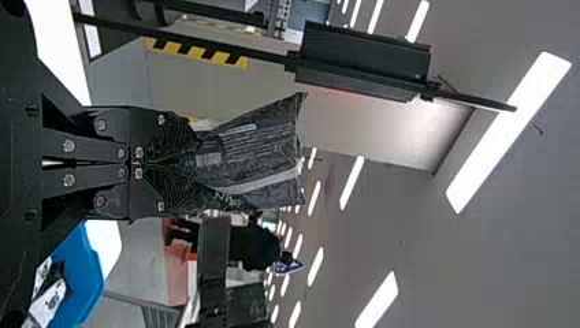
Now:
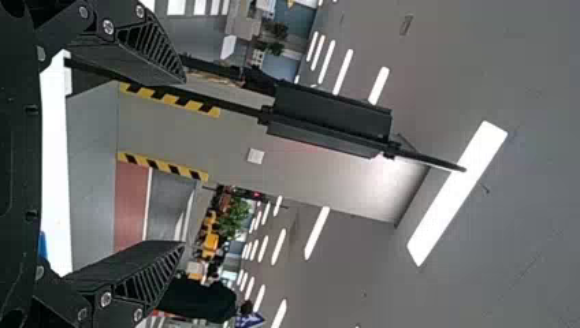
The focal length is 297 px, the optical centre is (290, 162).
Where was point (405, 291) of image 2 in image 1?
[443, 238]
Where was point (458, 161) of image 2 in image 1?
[508, 100]
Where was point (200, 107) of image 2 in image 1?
[227, 59]
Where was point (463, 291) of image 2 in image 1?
[505, 237]
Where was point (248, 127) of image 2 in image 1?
[276, 77]
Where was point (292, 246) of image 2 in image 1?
[327, 197]
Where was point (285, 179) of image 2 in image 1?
[317, 130]
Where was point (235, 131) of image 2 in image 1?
[264, 83]
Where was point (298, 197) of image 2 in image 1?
[333, 147]
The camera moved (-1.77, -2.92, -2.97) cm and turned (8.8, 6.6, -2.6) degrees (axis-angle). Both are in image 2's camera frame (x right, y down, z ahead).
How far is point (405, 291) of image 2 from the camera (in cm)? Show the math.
In image 1: (443, 238)
Lens distortion: small
With the camera's turn undone = (443, 238) rotated by (-8.8, -6.6, 2.6) degrees = (404, 290)
Parallax in x = 404 - 405 = -1 px, too small to triangulate
Estimated depth ≈ 255.2 cm
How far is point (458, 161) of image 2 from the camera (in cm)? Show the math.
In image 1: (508, 100)
Lens distortion: small
With the camera's turn undone = (508, 100) rotated by (-8.8, -6.6, 2.6) degrees = (458, 158)
Parallax in y = 158 - 161 = -3 px, too small to triangulate
Estimated depth ≈ 232.8 cm
